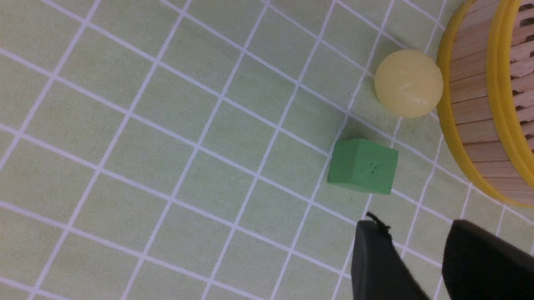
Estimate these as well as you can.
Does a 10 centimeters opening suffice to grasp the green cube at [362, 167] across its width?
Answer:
Yes
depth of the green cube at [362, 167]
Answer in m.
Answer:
0.267
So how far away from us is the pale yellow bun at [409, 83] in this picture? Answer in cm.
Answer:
28.9
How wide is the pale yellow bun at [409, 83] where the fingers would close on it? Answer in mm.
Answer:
53
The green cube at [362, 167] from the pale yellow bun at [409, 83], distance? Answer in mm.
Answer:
79
